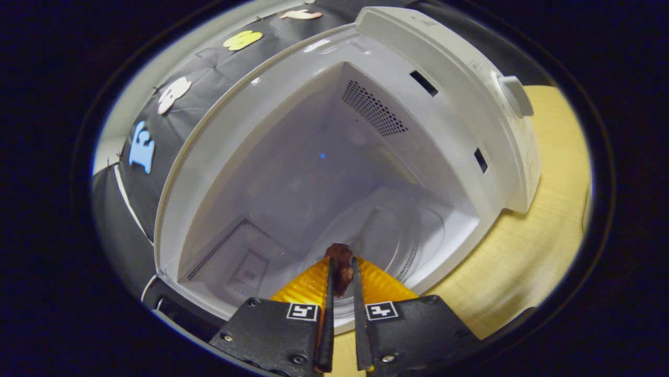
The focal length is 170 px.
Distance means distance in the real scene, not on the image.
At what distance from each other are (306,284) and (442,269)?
13.7 centimetres

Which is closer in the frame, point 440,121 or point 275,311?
point 275,311

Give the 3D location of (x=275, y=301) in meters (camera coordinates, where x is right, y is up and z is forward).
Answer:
(-0.034, -0.067, 0.067)

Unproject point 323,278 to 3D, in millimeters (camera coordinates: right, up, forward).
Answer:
(-11, -73, 109)

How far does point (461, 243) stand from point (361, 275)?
10.6 centimetres

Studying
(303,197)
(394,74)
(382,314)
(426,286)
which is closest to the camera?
(382,314)

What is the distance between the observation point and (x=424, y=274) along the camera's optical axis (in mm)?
132

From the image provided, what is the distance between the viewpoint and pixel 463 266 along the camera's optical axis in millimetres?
131

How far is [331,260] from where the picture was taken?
0.140m

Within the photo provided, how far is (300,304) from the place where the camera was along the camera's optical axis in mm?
68

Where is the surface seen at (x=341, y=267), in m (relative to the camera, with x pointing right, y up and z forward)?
(0.003, -0.074, 0.132)

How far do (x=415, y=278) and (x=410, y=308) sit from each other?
0.097 meters

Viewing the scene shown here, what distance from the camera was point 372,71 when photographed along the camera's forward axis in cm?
8.3

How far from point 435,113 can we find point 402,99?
1.10 inches

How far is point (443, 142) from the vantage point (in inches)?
4.04

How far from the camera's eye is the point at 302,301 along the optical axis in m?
0.078

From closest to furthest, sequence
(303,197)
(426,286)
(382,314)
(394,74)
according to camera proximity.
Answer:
(382,314)
(394,74)
(426,286)
(303,197)

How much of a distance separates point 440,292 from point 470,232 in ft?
0.277

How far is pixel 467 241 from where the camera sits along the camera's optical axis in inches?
4.85

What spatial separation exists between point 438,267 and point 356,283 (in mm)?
92

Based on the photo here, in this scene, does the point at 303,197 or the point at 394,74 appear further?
the point at 303,197

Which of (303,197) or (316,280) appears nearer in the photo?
(316,280)

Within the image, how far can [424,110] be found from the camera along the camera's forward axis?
0.094 meters
